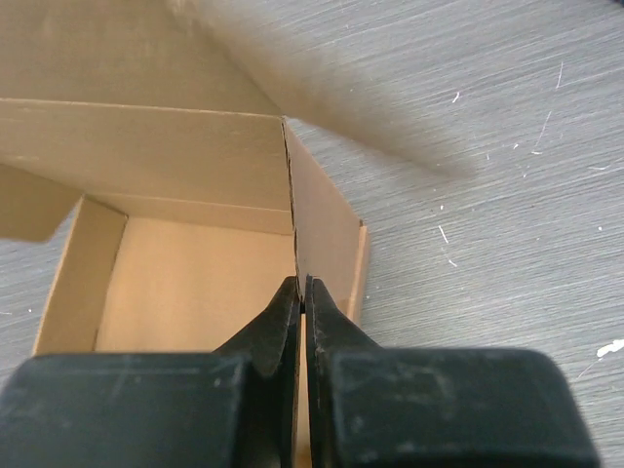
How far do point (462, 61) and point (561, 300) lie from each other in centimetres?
23.9

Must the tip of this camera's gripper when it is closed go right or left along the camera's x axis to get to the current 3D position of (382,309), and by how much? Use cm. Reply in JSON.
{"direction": "right", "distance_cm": 6.7}

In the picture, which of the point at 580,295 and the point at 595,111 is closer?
the point at 580,295

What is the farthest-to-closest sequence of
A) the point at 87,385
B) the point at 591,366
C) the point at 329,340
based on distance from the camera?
the point at 591,366 → the point at 329,340 → the point at 87,385

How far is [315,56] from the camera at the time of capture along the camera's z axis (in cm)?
41.0

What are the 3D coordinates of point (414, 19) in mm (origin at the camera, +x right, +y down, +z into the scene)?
(113, -228, 396)

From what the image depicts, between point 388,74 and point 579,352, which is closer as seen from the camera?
point 579,352

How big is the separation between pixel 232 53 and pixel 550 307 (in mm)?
408

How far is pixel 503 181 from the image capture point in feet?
1.10

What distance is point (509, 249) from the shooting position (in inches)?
12.60

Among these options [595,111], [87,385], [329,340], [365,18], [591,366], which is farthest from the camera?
[365,18]

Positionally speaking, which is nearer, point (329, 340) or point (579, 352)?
point (329, 340)

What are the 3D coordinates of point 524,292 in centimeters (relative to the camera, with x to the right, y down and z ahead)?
(17.7, 4.4, 30.9)

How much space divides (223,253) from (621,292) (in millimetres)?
332

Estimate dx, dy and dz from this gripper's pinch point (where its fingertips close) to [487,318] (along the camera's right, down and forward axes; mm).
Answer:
(149, 47, 161)

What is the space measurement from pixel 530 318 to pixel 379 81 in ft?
0.85

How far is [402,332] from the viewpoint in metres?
0.32

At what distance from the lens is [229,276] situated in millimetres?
358

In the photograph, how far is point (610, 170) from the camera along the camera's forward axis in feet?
1.05

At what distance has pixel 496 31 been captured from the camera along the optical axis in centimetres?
37.3

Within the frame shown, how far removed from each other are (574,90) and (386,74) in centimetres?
17.0

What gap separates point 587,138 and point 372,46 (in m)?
0.22

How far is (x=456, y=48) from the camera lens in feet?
1.24

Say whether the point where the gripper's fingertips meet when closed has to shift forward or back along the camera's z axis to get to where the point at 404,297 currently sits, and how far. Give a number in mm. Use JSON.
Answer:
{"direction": "forward", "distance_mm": 178}

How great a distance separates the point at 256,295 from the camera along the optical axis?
1.146ft

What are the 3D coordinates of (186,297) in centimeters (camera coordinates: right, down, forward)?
(-11.4, 5.6, 36.2)

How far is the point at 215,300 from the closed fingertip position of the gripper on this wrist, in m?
0.23
